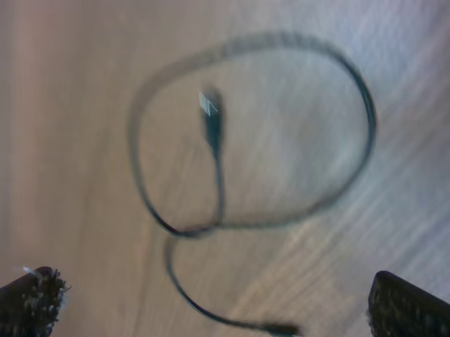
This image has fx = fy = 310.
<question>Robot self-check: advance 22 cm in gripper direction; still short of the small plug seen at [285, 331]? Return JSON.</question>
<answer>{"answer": false}</answer>
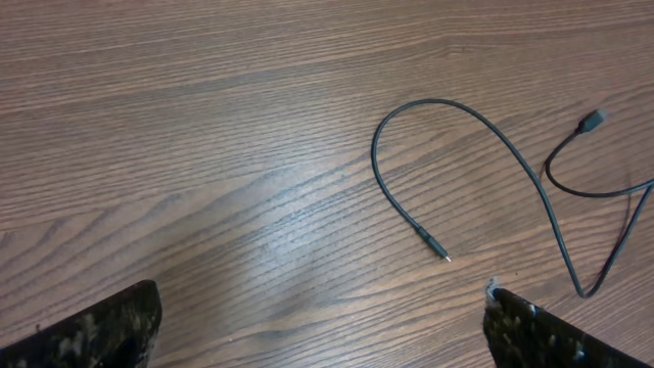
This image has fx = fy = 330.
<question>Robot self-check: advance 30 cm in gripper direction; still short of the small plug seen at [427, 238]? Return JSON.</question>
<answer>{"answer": false}</answer>
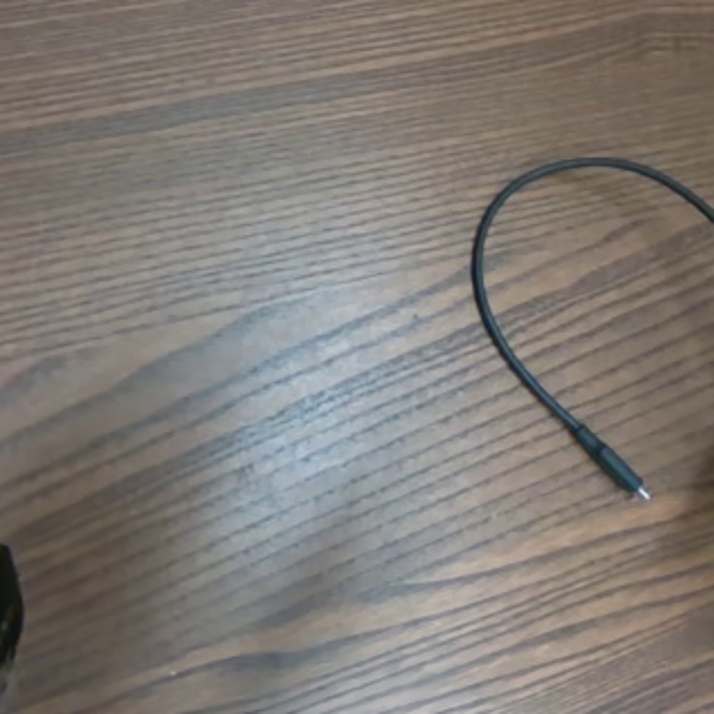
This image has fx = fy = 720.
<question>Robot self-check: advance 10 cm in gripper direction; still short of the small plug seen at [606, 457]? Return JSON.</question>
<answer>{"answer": true}</answer>
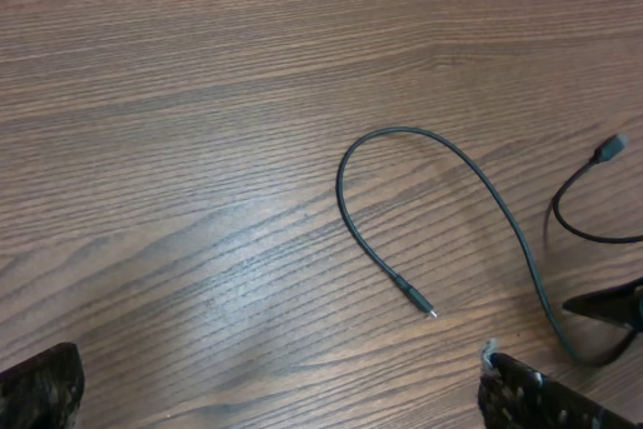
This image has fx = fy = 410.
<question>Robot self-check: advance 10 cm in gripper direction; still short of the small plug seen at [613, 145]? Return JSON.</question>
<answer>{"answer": true}</answer>
